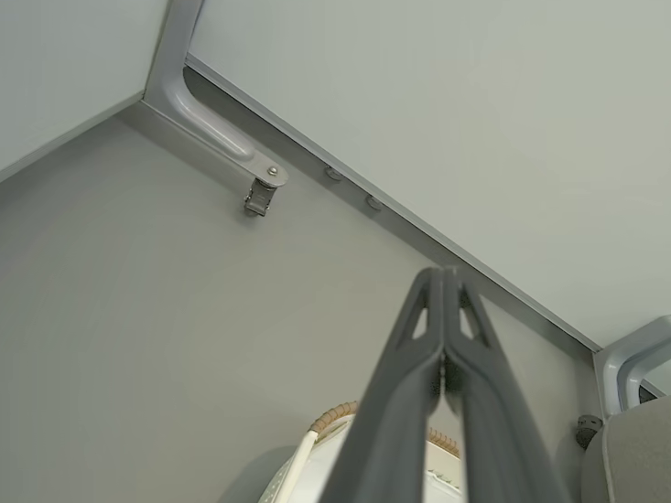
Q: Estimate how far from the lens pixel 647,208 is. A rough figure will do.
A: ~622 millimeters.
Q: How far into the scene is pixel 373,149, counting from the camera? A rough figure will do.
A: ~720 millimeters.
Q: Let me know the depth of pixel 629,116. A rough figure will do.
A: ~553 millimeters.
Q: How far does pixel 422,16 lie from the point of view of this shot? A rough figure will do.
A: ~574 millimeters.
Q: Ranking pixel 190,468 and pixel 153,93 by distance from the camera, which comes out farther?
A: Pixel 153,93.
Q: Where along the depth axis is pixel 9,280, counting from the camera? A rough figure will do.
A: ~516 millimeters.
